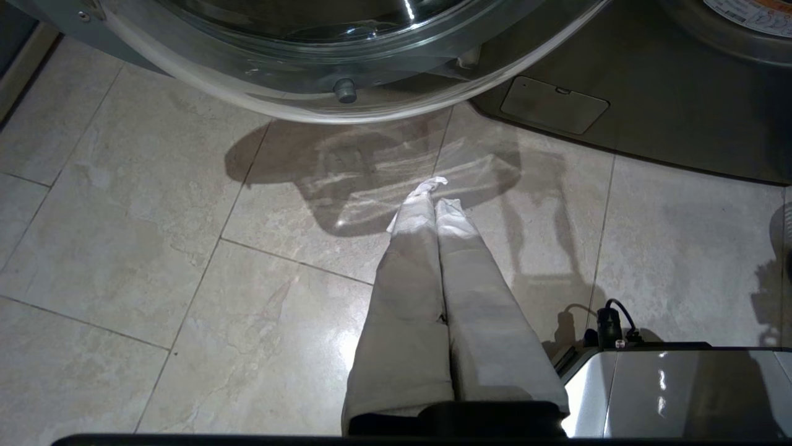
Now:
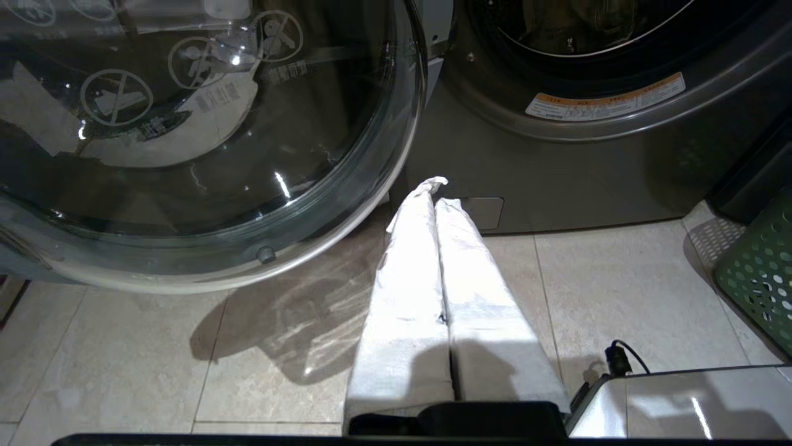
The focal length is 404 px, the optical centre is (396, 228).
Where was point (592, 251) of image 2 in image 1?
[671, 191]
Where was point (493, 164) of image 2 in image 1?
[623, 58]
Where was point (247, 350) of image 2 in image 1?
[282, 184]
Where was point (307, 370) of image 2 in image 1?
[339, 222]
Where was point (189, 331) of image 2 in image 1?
[224, 147]
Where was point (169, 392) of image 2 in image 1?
[198, 202]
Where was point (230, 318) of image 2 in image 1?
[270, 146]
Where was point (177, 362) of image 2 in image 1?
[209, 175]
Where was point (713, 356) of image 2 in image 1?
[747, 332]
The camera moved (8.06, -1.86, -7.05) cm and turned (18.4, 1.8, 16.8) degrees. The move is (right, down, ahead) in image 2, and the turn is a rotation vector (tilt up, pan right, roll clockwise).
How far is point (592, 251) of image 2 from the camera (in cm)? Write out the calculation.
Match in image 1: (671, 191)
Lens distortion: small
Without the rotation = (671, 191) rotated by (-18.4, -1.8, -16.8) degrees = (648, 245)
Shift in x = 648 - 592 = 56 px
Pixels from centre = 648 - 396 = 252 px
Depth = (focal length * move right - pixels from centre * move ahead) / shift = (404 * 8.06 - 252 * (-7.05)) / 56 = (3256.24 - (-1776.6)) / 56 = 5032.84 / 56 = 89.9 cm
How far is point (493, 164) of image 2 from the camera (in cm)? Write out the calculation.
Match in image 1: (623, 58)
Lens distortion: small
Without the rotation = (623, 58) rotated by (-18.4, -1.8, -16.8) degrees = (552, 148)
Shift in x = 552 - 493 = 59 px
Pixels from centre = 552 - 396 = 156 px
Depth = (focal length * move right - pixels from centre * move ahead) / shift = (404 * 8.06 - 156 * (-7.05)) / 59 = (3256.24 - (-1099.8)) / 59 = 4356.04 / 59 = 73.8 cm
